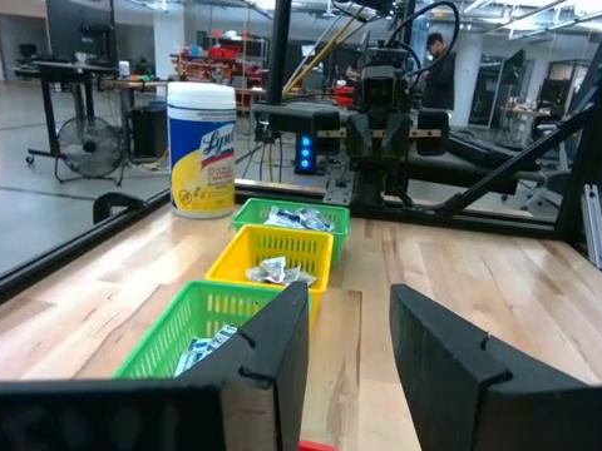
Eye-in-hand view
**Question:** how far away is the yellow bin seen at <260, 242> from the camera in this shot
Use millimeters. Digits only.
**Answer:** 525

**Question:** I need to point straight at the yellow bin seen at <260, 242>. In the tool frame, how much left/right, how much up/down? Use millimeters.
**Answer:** 83 left; 139 down

